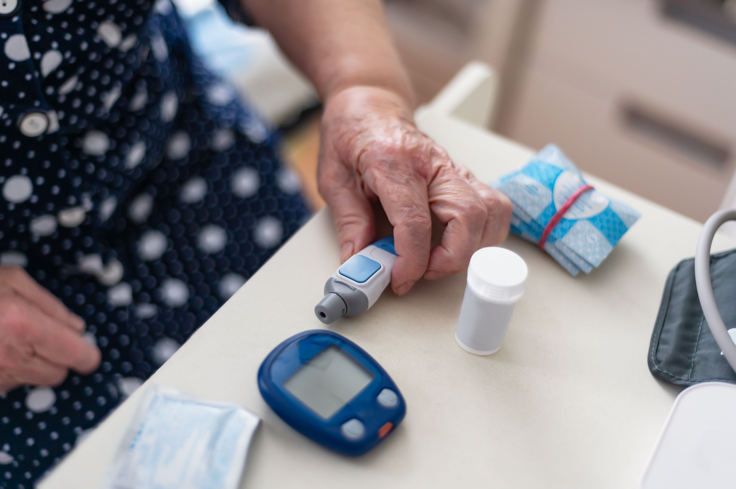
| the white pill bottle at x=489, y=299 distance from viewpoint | 37 centimeters |
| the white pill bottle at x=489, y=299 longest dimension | 5 centimeters |
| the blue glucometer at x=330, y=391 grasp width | 5 centimeters |
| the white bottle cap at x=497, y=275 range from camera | 37 centimeters |
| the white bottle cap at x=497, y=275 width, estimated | 3 centimeters |
